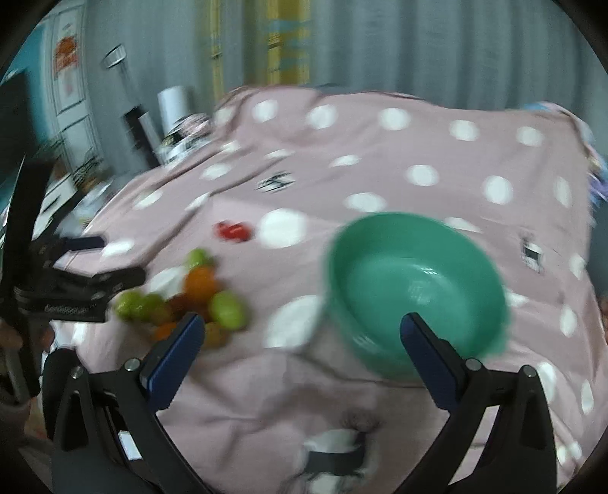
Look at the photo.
<question>The point at column 316, row 239 and the point at column 153, row 134: which is further from the camera?</question>
<answer>point at column 153, row 134</answer>
<question>depth of the point at column 297, row 191
Measure in millimeters. Just the number.</question>
<answer>451</answer>
<question>Tell me which of the point at column 171, row 415 and the point at column 125, row 207 sits nearer to the lens.</question>
<answer>point at column 171, row 415</answer>
